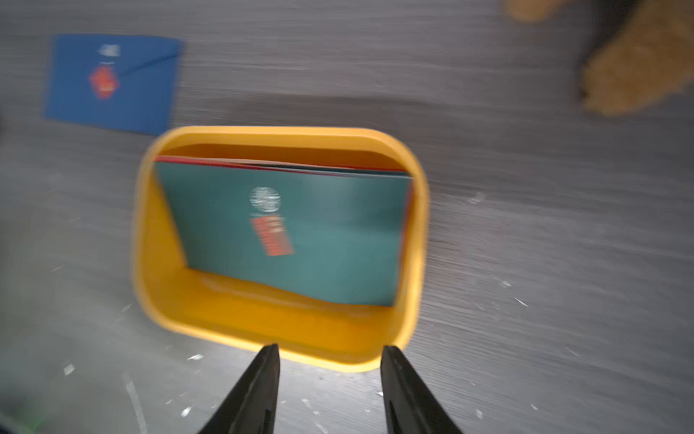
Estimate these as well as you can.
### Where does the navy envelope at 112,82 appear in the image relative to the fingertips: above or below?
In the image, the navy envelope at 112,82 is above the fingertips.

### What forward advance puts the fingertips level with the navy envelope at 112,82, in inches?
Estimated 11.6 inches.

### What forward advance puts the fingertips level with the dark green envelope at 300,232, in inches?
Estimated 4.1 inches.

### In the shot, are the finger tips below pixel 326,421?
No.

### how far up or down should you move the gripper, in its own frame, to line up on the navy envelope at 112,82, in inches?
You'd move 3.7 inches up.

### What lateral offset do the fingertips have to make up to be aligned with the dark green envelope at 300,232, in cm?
That's 3.1 centimeters to the left.

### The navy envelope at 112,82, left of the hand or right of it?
Left, I think.

